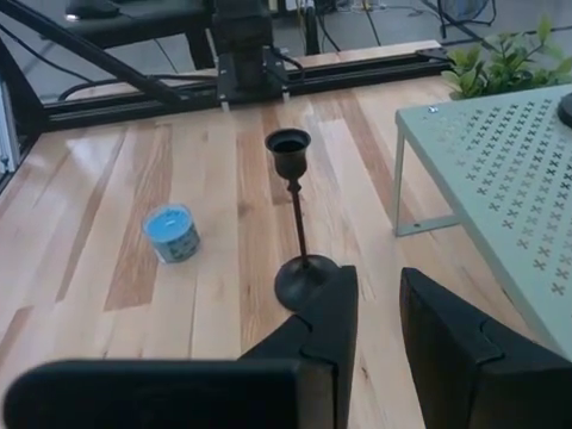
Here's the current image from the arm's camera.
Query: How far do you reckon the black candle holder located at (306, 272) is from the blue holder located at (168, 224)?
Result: That's roughly 15.9 cm.
